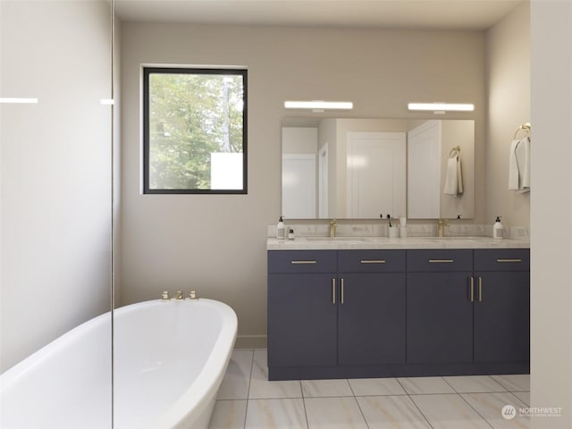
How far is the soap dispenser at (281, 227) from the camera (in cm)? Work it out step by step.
Edge pixels: (280, 216), (280, 239)
Physical size: about 18.6 cm
Size in pixels = 239 - 216 = 23 px
Focal length: about 330 px
Depth = focal length * physical size / size in pixels = 330 * 18.6 / 23 = 266.9 cm
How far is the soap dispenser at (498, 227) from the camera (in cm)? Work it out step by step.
Edge pixels: (498, 216), (498, 238)
Physical size: about 17.8 cm
Size in pixels = 238 - 216 = 22 px
Depth = focal length * physical size / size in pixels = 330 * 17.8 / 22 = 267.0 cm
